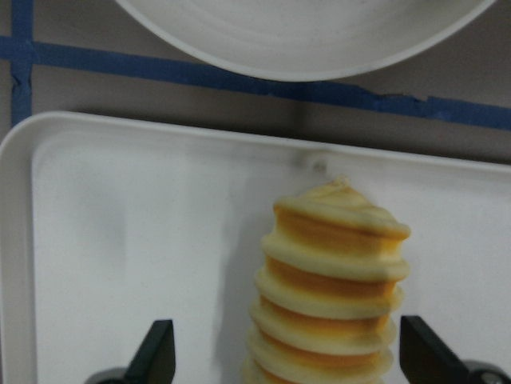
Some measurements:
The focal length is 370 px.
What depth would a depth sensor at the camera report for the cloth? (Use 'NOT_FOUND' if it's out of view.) NOT_FOUND
Point to the bread. (Use 'NOT_FOUND' if it's out of view.) (330,287)
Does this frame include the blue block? No.
